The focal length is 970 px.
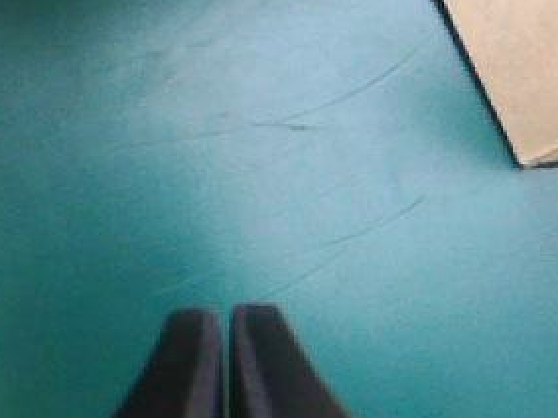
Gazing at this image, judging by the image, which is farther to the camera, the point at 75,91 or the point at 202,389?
the point at 75,91

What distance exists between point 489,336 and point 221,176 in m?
0.059

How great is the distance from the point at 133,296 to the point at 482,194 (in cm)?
6.8

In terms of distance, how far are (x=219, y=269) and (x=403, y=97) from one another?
0.048m

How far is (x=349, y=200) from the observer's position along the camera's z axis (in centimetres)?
18.5

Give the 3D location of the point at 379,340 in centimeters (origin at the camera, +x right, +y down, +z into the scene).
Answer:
(1.9, 2.4, 18.6)

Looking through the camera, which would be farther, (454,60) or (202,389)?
(454,60)

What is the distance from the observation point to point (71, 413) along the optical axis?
0.178m

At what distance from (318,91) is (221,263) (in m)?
0.037

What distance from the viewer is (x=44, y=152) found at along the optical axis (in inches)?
6.94

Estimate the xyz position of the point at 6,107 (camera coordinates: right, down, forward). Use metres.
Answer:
(-0.050, -0.019, 0.175)

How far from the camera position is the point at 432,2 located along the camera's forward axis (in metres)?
0.187

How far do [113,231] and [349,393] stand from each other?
53 millimetres

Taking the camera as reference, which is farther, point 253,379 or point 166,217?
point 166,217

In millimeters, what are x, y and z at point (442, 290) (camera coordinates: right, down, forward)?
(31, 15, 188)

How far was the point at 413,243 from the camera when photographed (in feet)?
0.613

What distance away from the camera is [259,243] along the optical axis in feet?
0.599

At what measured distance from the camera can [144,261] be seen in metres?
0.180

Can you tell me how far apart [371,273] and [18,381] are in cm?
6.8

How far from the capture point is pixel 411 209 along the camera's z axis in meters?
0.187

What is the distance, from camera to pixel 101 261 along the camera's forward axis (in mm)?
178
